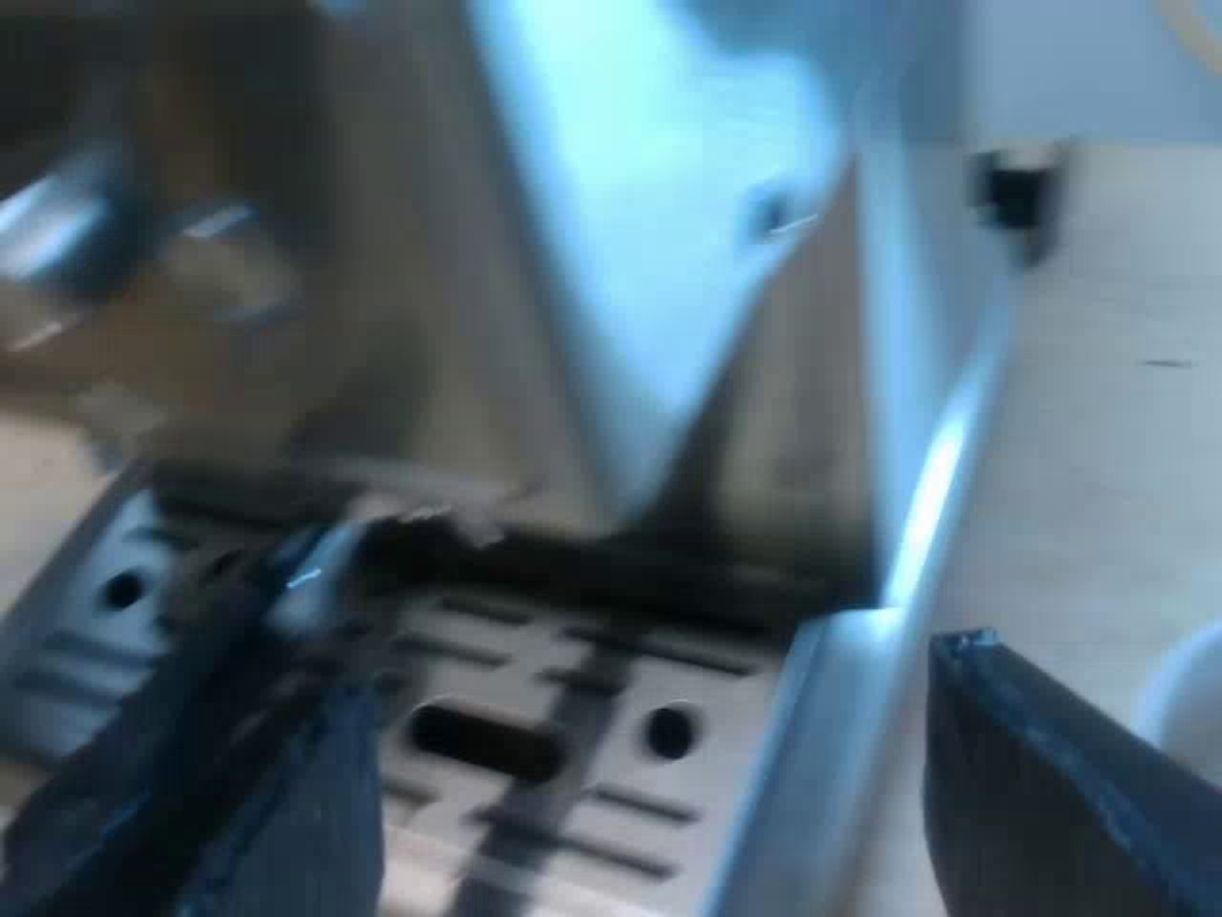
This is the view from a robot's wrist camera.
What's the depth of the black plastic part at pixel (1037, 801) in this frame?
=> approximately 9.1cm
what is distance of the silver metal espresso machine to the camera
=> approximately 17.3cm
